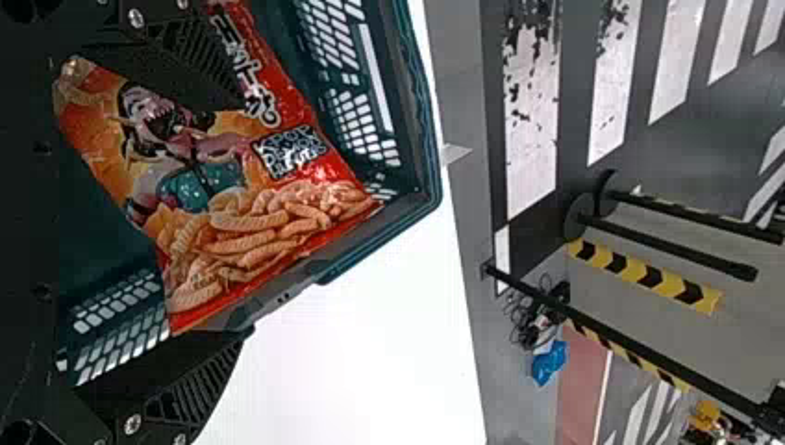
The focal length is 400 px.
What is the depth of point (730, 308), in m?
1.958
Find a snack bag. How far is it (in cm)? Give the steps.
Pixel: (232, 182)
Endpoints: (117, 202), (299, 94)
Size in pixels = √((299 − 117)² + (202 − 94)²) = 212 px
Actual size ≈ 14.8 cm
Depth = focal length × actual size / size in pixels = 400 × 14.8 / 212 = 27.9 cm
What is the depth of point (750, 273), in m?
1.805
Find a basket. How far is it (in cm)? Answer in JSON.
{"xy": [341, 41], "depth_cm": 32.5}
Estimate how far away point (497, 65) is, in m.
1.628
